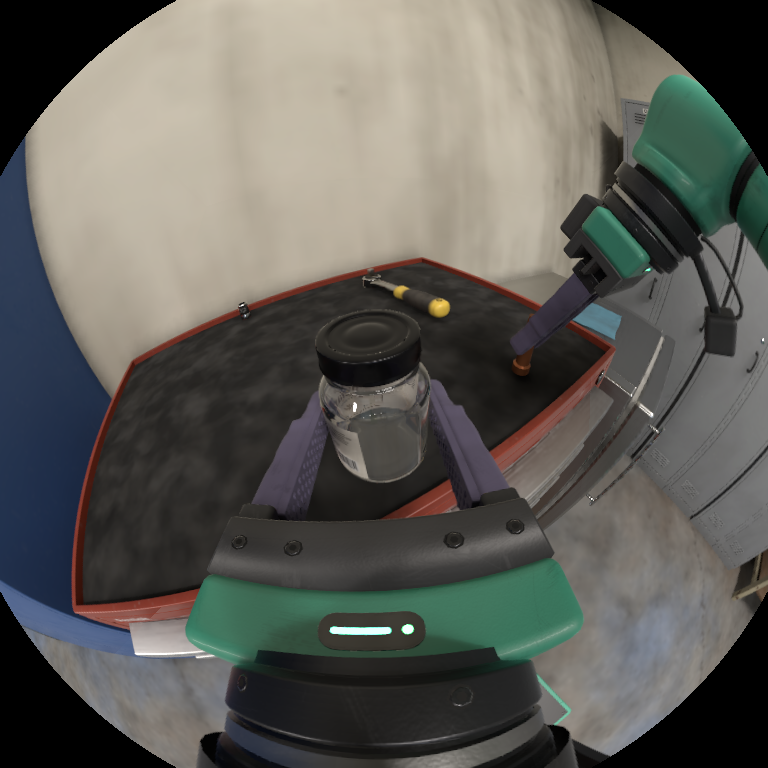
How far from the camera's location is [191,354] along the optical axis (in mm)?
342

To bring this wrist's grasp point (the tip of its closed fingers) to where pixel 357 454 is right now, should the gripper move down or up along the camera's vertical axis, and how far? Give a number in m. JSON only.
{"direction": "down", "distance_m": 0.029}

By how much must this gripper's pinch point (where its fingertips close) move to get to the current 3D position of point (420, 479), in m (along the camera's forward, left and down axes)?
(0.004, -0.029, 0.058)

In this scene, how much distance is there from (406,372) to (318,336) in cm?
4.4

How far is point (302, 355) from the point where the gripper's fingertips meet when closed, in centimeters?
16.7

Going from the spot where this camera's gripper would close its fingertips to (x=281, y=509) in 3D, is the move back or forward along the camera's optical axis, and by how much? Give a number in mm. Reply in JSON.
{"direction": "back", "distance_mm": 93}

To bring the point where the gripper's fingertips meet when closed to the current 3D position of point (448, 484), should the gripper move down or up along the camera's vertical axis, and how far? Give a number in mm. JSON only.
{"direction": "down", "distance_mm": 56}

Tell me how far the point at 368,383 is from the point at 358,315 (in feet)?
0.15

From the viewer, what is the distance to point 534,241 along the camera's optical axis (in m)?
0.72

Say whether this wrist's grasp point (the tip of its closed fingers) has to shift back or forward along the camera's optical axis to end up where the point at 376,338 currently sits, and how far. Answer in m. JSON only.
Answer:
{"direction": "back", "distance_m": 0.054}

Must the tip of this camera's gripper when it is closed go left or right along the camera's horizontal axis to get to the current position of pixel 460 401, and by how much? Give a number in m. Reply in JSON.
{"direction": "right", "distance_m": 0.072}

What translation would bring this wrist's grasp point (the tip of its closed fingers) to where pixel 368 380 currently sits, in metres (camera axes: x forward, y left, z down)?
(-0.062, 0.002, -0.010)

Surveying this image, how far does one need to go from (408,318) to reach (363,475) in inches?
3.62

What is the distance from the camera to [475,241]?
61.2 centimetres

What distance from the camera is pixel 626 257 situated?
8.3cm

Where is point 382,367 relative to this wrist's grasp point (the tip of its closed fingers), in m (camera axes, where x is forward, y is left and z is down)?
(-0.065, -0.004, -0.015)

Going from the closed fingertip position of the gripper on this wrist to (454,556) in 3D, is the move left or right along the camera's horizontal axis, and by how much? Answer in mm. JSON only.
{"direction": "right", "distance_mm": 19}

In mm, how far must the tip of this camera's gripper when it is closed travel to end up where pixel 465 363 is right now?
135

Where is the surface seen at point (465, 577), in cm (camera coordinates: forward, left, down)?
(4.1, -1.6, 3.9)

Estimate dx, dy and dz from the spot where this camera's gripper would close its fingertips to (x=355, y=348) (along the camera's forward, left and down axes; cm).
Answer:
(-5.7, 0.8, -2.3)
